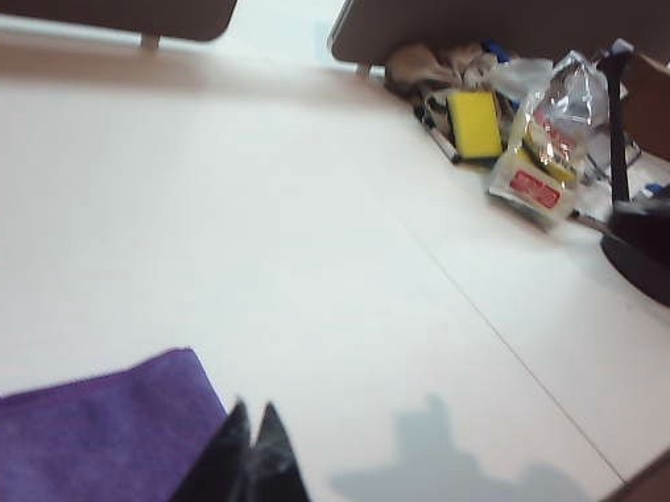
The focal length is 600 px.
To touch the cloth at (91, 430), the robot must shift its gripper 12.9 cm left, 23.3 cm down and 18.7 cm forward.
